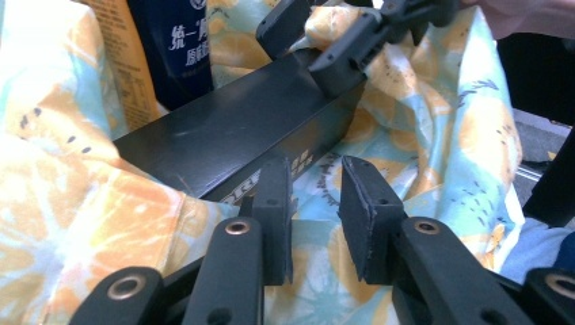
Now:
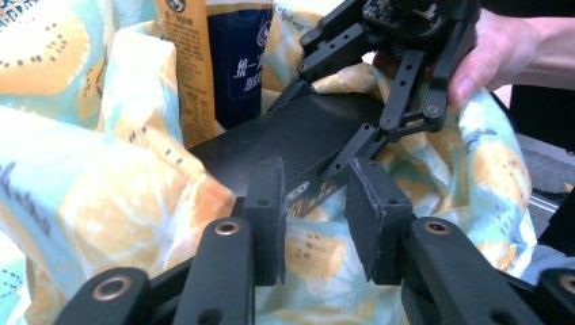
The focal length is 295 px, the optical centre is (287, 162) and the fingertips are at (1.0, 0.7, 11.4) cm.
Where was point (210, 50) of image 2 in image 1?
[132, 16]
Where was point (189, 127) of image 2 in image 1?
[130, 112]
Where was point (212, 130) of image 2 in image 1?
[155, 113]
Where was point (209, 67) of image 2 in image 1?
[135, 37]
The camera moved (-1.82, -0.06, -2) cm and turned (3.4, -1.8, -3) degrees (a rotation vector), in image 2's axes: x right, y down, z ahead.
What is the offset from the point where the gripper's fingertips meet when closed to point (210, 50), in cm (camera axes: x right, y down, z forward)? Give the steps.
Match in image 1: (132, 16)
Lens distortion: small
Corrected for the turn = (132, 16) rotated by (-3.4, 1.8, 3) degrees = (155, 32)
Parallax in x = 155 - 210 = -55 px
Pixels from centre = 155 - 287 = -132 px
Depth = (focal length × move right - pixels from centre × move ahead) / parallax = (295 × (-1.82) - (-132) × (-2)) / (-55) = (-536.9 - 264) / (-55) = -800.9 / (-55) = 14.6 cm
Right of the camera = (x - centre x) × depth / focal length = (210 - 287) × 14.6 / 295 = -3.8 cm
Down from the camera = (y - centre y) × depth / focal length = (50 - 162) × 14.6 / 295 = -5.5 cm
Offset = (right, down, depth) - fingertips = (-3.8, -5.5, 14.6) - (1.0, 0.7, 11.4) = (-4.8, -6.2, 3.2) cm
Between the fingers? no
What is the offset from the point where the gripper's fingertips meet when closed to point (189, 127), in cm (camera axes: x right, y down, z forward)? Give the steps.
Match in image 1: (130, 112)
Lens distortion: small
Corrected for the turn = (130, 112) rotated by (-3.4, 1.8, 3) degrees = (145, 123)
Parallax in x = 145 - 189 = -44 px
Pixels from centre = 145 - 287 = -142 px
Depth = (focal length × move right - pixels from centre × move ahead) / parallax = (295 × (-1.82) - (-142) × (-2)) / (-44) = (-536.9 - 284) / (-44) = -820.9 / (-44) = 18.7 cm
Right of the camera = (x - centre x) × depth / focal length = (189 - 287) × 18.7 / 295 = -6.2 cm
Down from the camera = (y - centre y) × depth / focal length = (127 - 162) × 18.7 / 295 = -2.2 cm
Offset = (right, down, depth) - fingertips = (-6.2, -2.2, 18.7) - (1.0, 0.7, 11.4) = (-7.2, -2.9, 7.3) cm
Between the fingers? no
